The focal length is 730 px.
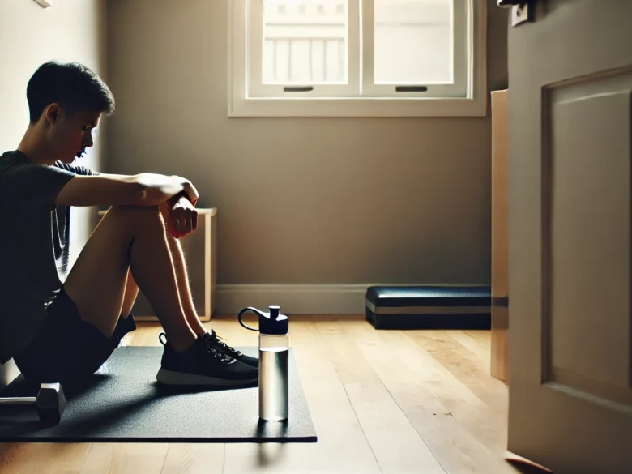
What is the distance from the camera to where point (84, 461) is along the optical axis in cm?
145

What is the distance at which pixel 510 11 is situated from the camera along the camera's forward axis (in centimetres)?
152

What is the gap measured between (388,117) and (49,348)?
221 cm

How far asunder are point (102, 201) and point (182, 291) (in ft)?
1.50

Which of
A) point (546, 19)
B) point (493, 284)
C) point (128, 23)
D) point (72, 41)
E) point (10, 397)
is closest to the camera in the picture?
point (546, 19)

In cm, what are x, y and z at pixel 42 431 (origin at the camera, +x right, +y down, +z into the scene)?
(-61, 44, 162)

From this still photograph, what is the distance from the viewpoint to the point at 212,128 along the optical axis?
3.55 m

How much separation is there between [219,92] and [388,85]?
83cm

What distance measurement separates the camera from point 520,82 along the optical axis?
1.49 m

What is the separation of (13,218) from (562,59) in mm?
1321

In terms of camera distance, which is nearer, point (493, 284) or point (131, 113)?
point (493, 284)

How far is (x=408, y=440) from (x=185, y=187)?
0.95 meters

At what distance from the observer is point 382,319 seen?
10.4ft

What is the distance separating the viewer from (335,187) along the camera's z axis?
360 cm

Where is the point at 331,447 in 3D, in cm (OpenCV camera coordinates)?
(3, 45, 155)

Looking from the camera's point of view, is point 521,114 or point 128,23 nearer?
point 521,114

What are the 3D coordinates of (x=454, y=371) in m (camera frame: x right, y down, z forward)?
(0.44, 0.43, 2.34)

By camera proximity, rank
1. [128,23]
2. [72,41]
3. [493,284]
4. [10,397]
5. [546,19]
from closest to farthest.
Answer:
[546,19]
[10,397]
[493,284]
[72,41]
[128,23]

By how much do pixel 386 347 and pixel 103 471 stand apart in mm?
1522

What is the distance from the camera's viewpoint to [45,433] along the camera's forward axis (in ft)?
5.26

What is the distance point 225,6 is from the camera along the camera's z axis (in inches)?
139

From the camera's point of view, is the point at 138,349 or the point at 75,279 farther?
the point at 138,349

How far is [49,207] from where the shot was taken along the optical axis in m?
1.79
